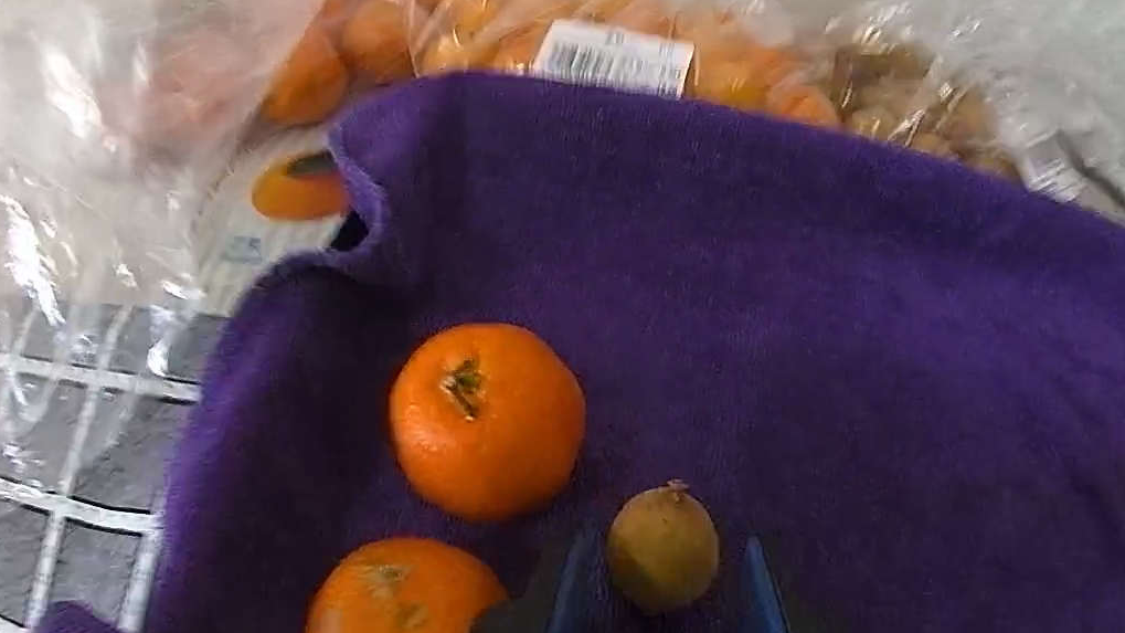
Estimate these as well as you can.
Horizontally in the image, the purple towel at (905,365) is, relative to the small brown round fruit at (660,555), to the right.
For the purple towel at (905,365) versus the small brown round fruit at (660,555) in the camera frame, the vertical direction is up.
the purple towel at (905,365) is the destination; in depth from the camera, the small brown round fruit at (660,555) goes farther
